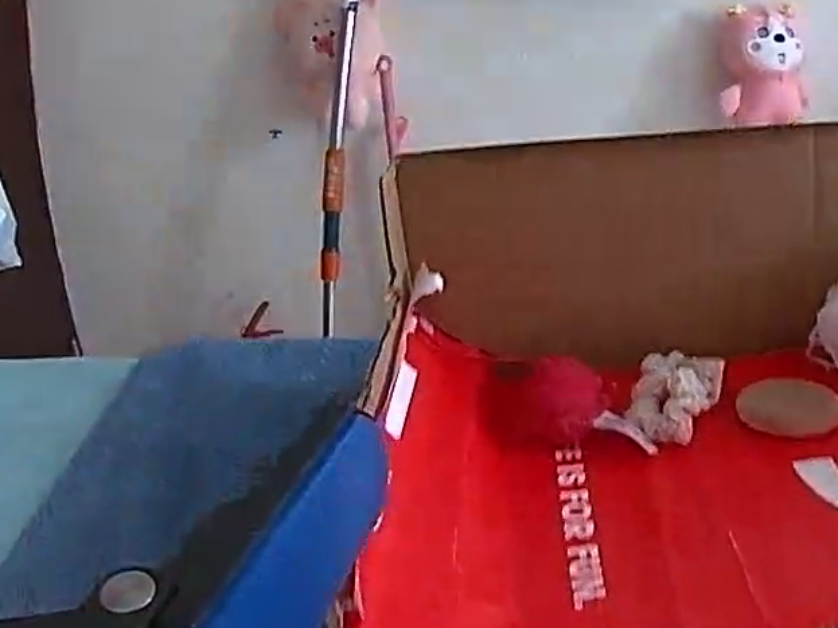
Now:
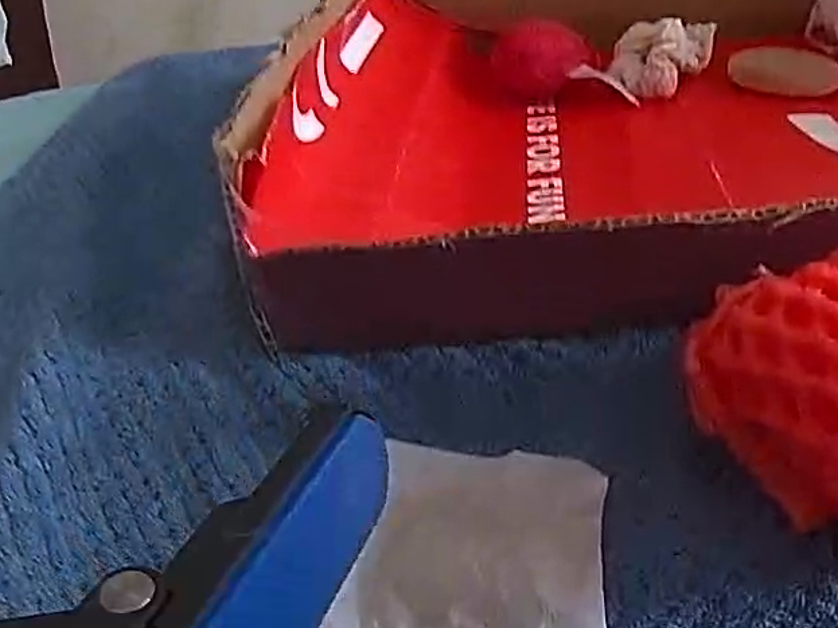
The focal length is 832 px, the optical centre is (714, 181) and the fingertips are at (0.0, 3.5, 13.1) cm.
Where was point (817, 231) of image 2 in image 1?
out of view
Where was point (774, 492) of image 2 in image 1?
out of view
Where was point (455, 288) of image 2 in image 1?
out of view
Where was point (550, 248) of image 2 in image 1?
out of view
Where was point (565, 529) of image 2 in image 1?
out of view
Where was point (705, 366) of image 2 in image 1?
out of view
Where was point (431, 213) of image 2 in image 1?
[491, 601]
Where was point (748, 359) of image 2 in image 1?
out of view
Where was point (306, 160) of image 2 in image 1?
[377, 560]
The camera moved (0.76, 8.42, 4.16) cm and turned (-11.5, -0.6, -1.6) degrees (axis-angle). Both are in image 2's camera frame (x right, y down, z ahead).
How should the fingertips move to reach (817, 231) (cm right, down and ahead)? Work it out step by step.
Match in image 1: out of view, so can't triangulate
Depth ≈ 20.6 cm
Right of the camera = (x - centre x) · depth / focal length = (817 - 714) · 20.6 / 832 = 2.6 cm
Down from the camera = (y - centre y) · depth / focal length = (231 - 181) · 20.6 / 832 = 1.2 cm
Offset = (right, down, depth) - fingertips = (2.6, 1.2, 20.6) - (0.0, 3.5, 13.1) = (2.6, -2.3, 7.5) cm
Between the fingers? no
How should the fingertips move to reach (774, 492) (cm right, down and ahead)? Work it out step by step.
Match in image 1: out of view, so can't triangulate
Depth ≈ 16.1 cm
Right of the camera ≈ 1.2 cm
Down from the camera ≈ 6.4 cm
Offset = (right, down, depth) - fingertips = (1.2, 6.4, 16.1) - (0.0, 3.5, 13.1) = (1.2, 2.9, 3.0) cm
Between the fingers? no
